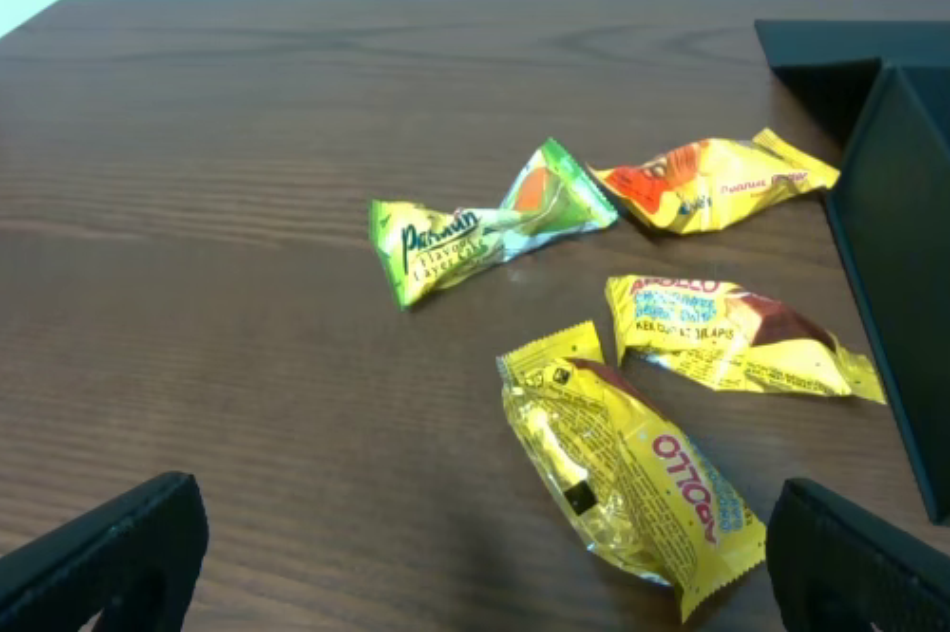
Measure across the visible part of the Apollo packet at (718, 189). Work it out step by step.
Actual size ≈ 4.6 cm
Opposite edges: (705, 139), (728, 225)
Size in pixels = √((728 − 705)² + (225 − 139)²) = 89 px
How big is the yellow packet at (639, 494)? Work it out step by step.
Actual size ≈ 10.5 cm
Opposite edges: (516, 351), (719, 587)
Size in pixels = √((719 − 516)² + (587 − 351)²) = 311 px
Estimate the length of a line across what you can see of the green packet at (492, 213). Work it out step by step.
Actual size ≈ 11.2 cm
Opposite edges: (380, 258), (585, 176)
Size in pixels = √((585 − 380)² + (258 − 176)²) = 221 px
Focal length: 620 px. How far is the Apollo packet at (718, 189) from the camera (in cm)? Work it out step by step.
Distance from the camera = focal length × actual size ÷ size in pixels = 620 × 4.6 ÷ 89 = 32.0 cm
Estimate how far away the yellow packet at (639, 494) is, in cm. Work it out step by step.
Distance from the camera = focal length × actual size ÷ size in pixels = 620 × 10.5 ÷ 311 = 20.9 cm
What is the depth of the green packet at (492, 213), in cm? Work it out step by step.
Distance from the camera = focal length × actual size ÷ size in pixels = 620 × 11.2 ÷ 221 = 31.4 cm
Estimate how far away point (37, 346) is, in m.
0.302
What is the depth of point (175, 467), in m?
0.252
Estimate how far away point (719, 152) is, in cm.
31.5
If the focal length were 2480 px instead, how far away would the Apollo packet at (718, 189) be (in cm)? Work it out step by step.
Distance from the camera = focal length × actual size ÷ size in pixels = 2480 × 4.6 ÷ 89 = 128.2 cm
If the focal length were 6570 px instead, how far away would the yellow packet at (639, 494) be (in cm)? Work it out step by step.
Distance from the camera = focal length × actual size ÷ size in pixels = 6570 × 10.5 ÷ 311 = 221.8 cm
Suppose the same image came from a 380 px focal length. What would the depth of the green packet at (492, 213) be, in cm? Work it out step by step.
Distance from the camera = focal length × actual size ÷ size in pixels = 380 × 11.2 ÷ 221 = 19.3 cm
